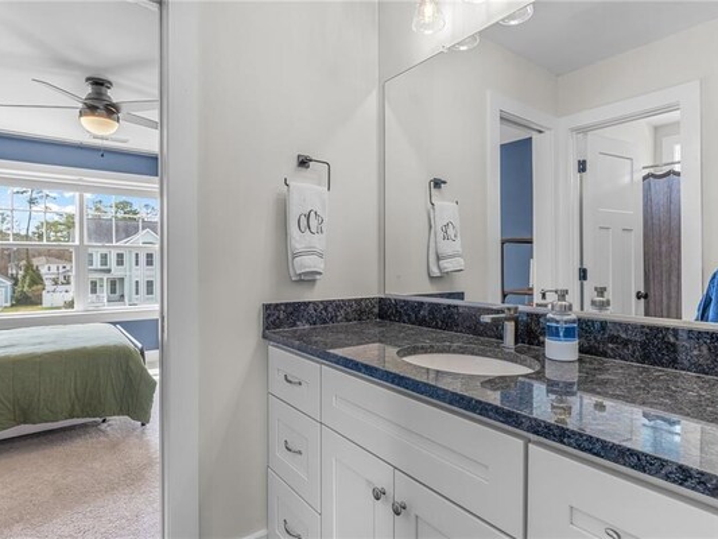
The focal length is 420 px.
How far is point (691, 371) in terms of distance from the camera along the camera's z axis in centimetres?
98

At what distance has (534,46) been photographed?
137 centimetres

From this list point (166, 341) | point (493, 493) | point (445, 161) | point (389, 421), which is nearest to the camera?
point (493, 493)

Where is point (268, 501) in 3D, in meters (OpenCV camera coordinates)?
(-0.35, 0.89, 1.60)

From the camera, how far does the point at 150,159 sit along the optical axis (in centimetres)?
475

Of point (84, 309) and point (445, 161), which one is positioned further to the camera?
point (84, 309)

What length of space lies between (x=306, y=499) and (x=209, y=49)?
159 cm

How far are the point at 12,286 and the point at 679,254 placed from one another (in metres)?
5.24

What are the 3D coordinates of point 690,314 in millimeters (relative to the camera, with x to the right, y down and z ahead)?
(811, 110, 1006)

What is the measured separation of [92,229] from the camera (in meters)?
4.46

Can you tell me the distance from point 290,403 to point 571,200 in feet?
3.77

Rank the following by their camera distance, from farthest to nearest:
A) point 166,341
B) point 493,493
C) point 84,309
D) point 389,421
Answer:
point 84,309
point 166,341
point 389,421
point 493,493

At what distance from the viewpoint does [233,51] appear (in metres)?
1.55

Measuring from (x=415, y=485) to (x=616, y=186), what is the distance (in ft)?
3.17

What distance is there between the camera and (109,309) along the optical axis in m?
4.51

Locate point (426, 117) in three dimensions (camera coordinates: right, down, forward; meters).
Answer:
(0.29, -0.66, 1.80)

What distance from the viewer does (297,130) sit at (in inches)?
66.6

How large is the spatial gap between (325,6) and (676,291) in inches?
66.1

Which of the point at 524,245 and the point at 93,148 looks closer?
the point at 524,245

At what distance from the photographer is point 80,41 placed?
2410 millimetres

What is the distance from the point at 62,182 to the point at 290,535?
4388 mm

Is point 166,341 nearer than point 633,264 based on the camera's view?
No

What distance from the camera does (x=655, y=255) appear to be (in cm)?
109
